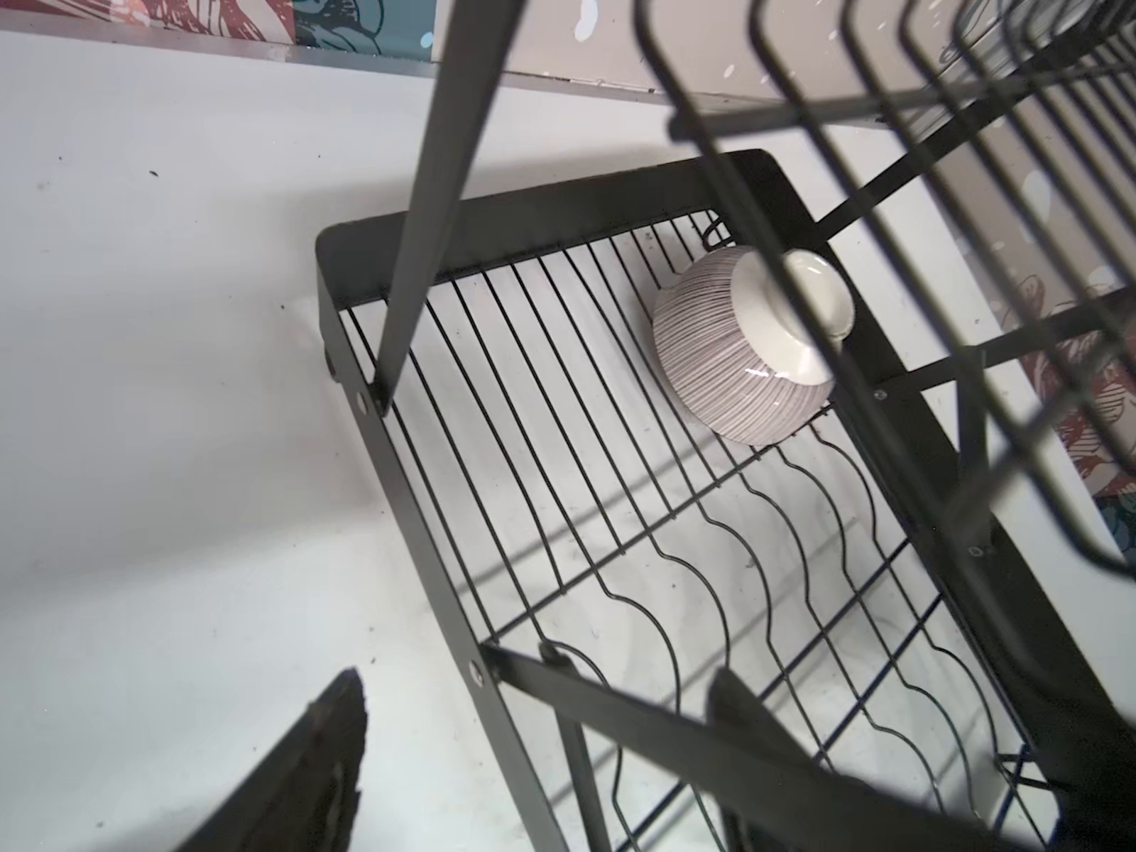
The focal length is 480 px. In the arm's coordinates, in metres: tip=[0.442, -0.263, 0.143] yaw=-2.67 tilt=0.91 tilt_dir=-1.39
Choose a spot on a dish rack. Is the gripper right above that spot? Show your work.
Dish rack: at (764, 649)
Going straight down, the gripper lands at: (422, 659)
Error right in the image: about 0.174 m
Error up in the image: about 0.001 m
Image right, in the arm's axes = (cos(yaw), sin(yaw)) = (cos(-2.67), sin(-2.67)) = (-0.891, -0.454)
Image up, in the arm's axes = (-sin(yaw), cos(yaw)) = (0.454, -0.891)
Move = error right * image right + error up * image up = 0.174 * (-0.891, -0.454) + 0.001 * (0.454, -0.891) = (-0.155, -0.080) m
Target = tip + move = (0.442, -0.263) + (-0.155, -0.080) = (0.287, -0.343) m
Length of the move = sqrt((-0.155)^2 + (-0.080)^2) = 0.174 m
Lined up (within 0.02 m)? 0.174 >= 0.02, so no
